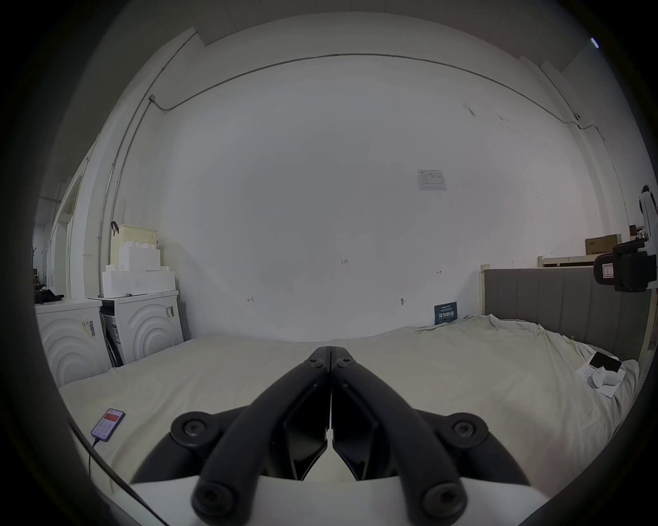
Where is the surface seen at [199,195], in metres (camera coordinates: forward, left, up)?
(1.284, 1.053, 0.555)

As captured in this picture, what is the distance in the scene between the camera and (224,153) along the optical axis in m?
1.278

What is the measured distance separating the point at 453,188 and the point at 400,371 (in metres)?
1.250

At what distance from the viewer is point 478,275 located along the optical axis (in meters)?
1.116

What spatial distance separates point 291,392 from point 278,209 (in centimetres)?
127.7

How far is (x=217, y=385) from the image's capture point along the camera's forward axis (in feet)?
1.805

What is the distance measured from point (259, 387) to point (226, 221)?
3.681ft

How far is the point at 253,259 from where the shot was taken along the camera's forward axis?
1.229 metres

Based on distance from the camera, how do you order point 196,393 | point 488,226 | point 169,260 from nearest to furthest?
point 196,393
point 488,226
point 169,260

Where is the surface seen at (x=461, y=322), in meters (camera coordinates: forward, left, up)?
(0.983, -0.812, -0.361)

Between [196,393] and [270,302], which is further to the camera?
[270,302]

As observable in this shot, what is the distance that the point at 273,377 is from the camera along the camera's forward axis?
2.136ft

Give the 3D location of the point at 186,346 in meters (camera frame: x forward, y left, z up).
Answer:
(0.906, 0.876, -0.503)

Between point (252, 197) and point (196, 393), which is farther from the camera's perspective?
point (252, 197)

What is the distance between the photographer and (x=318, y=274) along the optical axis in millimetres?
1194

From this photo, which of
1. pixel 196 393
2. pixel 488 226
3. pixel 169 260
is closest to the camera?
pixel 196 393

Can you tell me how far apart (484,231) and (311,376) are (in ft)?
5.164

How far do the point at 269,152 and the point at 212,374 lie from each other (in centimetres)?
143.0

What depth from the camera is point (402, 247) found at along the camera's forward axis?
1.165 metres

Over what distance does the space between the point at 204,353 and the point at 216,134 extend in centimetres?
173.8

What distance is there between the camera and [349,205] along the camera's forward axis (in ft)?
3.928

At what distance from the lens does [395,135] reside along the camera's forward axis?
1.188 metres
